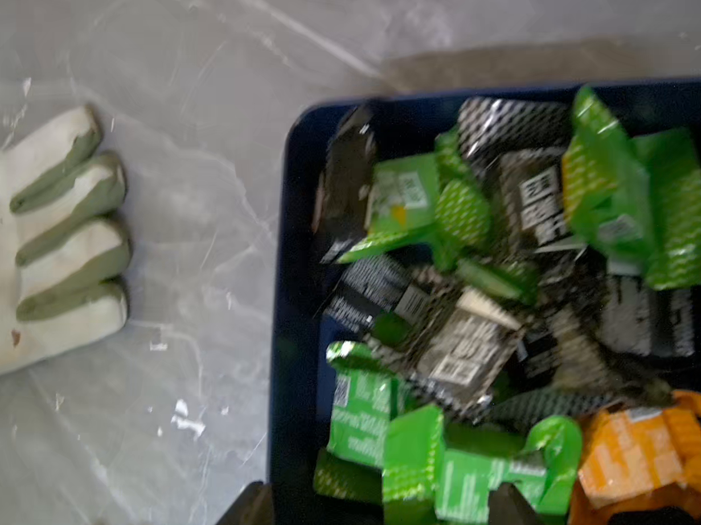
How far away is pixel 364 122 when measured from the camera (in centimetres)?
16.4

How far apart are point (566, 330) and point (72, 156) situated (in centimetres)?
31.3

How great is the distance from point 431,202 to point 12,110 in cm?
32.1

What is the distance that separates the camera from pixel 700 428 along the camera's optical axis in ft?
0.534

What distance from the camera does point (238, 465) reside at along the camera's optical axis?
0.227m

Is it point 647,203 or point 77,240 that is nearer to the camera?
point 647,203

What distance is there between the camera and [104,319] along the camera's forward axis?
25.0 centimetres

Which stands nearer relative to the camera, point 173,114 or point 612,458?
point 612,458

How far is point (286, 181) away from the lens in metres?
0.177

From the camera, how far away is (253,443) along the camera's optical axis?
0.226m

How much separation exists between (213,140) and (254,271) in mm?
85

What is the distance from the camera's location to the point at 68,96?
0.289 metres

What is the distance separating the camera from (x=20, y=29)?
1.008 ft

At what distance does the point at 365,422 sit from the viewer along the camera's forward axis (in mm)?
186

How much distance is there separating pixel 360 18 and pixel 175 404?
0.248 m

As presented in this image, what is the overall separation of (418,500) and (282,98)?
22.0 centimetres

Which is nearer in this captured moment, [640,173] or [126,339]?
[640,173]

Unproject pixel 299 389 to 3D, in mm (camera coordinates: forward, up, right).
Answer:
(197, -62, -26)

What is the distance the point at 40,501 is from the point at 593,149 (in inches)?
14.85

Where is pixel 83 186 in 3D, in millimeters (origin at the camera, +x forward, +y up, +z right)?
(259, 45, -172)

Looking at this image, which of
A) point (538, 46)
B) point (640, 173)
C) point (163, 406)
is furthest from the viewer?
point (163, 406)

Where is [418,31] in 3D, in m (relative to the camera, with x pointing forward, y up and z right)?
(0.227, 0.124, 0.040)

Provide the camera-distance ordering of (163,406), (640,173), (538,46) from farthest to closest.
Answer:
1. (163,406)
2. (538,46)
3. (640,173)
